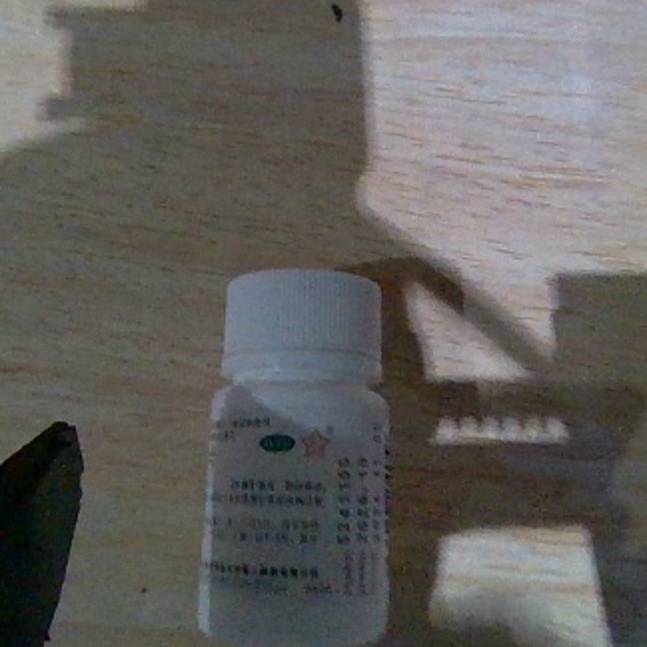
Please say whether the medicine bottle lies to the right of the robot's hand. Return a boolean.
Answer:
false
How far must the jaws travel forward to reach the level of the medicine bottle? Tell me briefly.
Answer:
0.4 inches ahead.
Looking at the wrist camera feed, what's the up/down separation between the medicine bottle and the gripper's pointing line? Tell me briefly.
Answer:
You need 0.5 inches down.
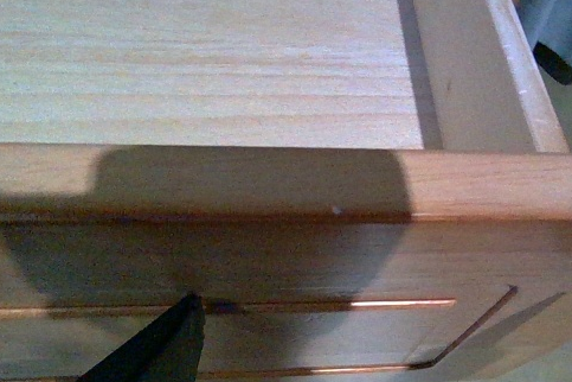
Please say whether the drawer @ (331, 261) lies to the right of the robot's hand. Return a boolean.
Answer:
false
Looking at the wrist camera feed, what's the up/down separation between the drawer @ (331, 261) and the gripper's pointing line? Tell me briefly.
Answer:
You need 0.7 inches up.
